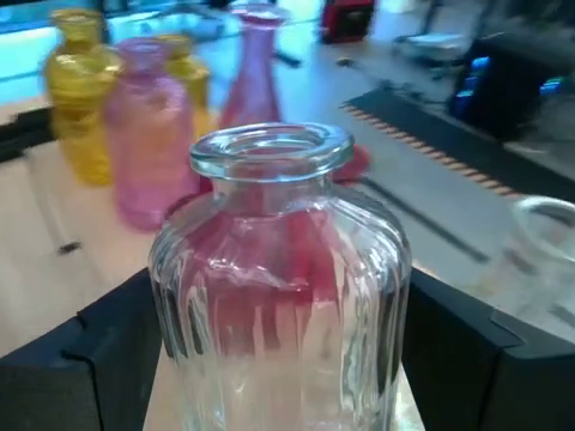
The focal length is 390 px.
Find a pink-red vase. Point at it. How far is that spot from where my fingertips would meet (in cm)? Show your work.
Where the fingertips would meet: pixel (274, 281), depth ≈ 10.9 cm
Pink-red vase: pixel (147, 109), depth ≈ 24.4 cm
Ahead = object depth − fingertip depth = 24.4 − 10.9 = 13.5 cm
Right of the fingertips ≈ -6.6 cm
Down from the fingertips ≈ -8.5 cm
Total distance = √(ahead² + right² + down²) = √(13.5² + (-6.6)² + (-8.5)²) = 17.3 cm
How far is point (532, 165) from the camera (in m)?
2.227
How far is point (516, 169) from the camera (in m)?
2.186
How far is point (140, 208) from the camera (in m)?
0.284
